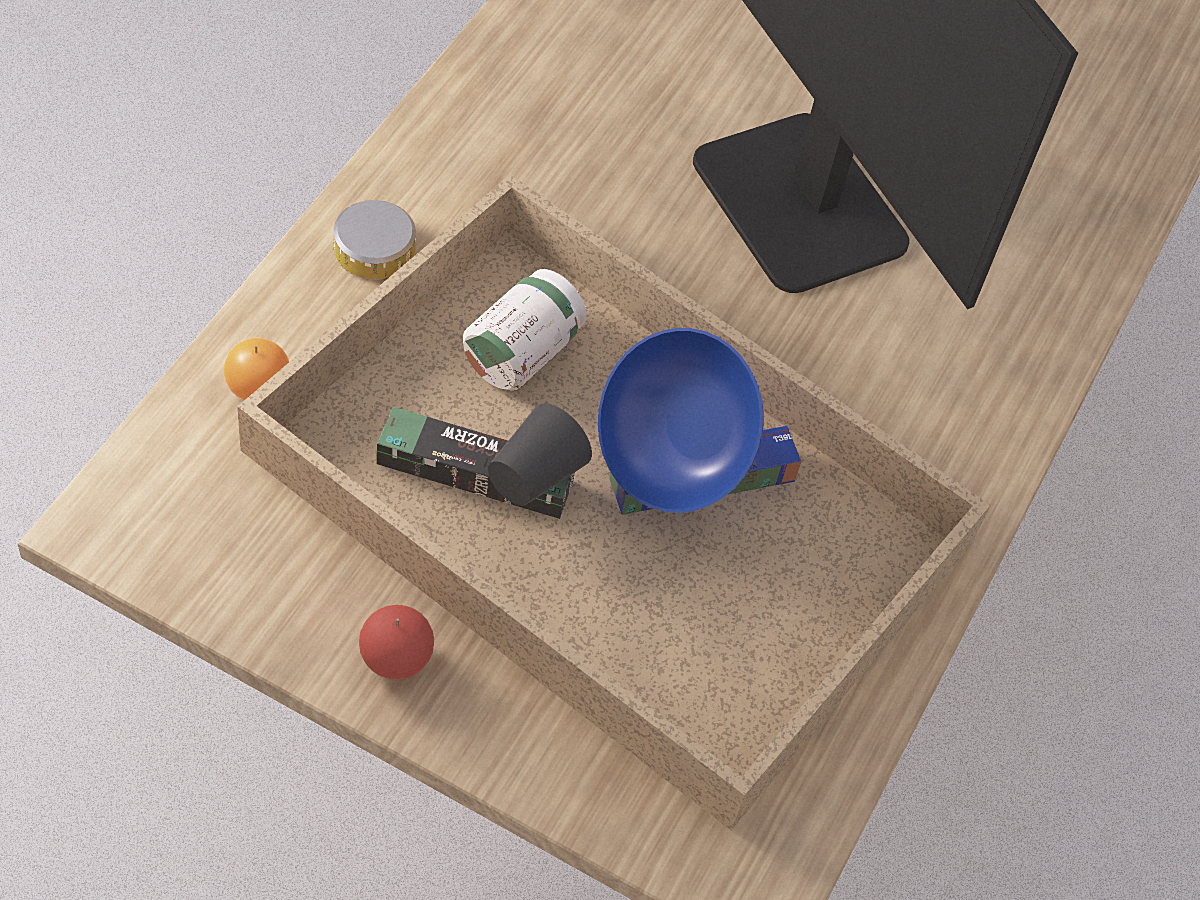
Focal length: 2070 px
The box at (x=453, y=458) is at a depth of 1.98 metres.
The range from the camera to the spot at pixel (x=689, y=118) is 2.32 metres.
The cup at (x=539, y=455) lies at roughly 1.92 metres from the camera.
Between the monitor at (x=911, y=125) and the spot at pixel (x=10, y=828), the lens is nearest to the monitor at (x=911, y=125).
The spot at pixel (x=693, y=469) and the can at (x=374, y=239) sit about 0.42 metres from each other.
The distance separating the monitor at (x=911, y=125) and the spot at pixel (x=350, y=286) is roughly 0.59 metres.
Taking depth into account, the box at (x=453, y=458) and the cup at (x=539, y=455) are 0.11 metres apart.
